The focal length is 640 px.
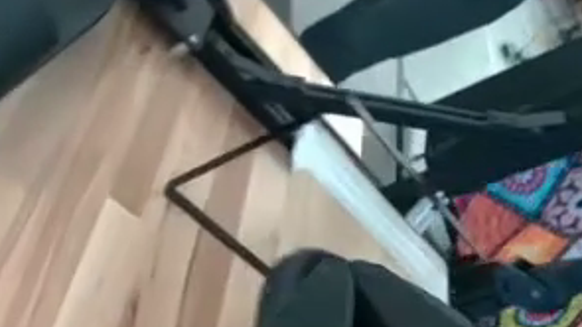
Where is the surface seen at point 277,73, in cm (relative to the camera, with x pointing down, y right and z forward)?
(-9.0, -1.4, 64.9)

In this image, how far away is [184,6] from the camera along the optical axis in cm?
59.6

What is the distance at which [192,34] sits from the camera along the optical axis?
59.5 centimetres

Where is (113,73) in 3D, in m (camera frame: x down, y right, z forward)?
(-0.073, -0.145, 0.527)

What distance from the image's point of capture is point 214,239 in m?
0.549

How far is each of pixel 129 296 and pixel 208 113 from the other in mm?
220

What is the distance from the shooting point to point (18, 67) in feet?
1.291

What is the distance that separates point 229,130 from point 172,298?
0.664 feet

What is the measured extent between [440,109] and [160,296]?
347mm

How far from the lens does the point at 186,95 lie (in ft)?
1.959

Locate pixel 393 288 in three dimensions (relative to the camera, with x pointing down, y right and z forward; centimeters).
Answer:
(1.8, 1.5, 9.0)

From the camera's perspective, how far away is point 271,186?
654 millimetres

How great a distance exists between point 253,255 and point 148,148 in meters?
0.139

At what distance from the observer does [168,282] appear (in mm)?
486

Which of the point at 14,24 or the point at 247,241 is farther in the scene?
the point at 247,241

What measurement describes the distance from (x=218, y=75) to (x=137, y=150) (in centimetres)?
15.7

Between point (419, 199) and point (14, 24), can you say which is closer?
point (14, 24)

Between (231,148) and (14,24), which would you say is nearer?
(14,24)

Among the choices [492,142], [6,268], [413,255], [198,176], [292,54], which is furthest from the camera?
[292,54]

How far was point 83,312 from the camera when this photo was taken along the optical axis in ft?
1.364

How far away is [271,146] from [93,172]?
0.818ft

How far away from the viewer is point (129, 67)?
546mm

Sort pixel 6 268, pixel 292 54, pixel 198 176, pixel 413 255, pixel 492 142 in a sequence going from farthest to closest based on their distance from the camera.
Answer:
pixel 292 54 > pixel 492 142 > pixel 198 176 > pixel 413 255 > pixel 6 268
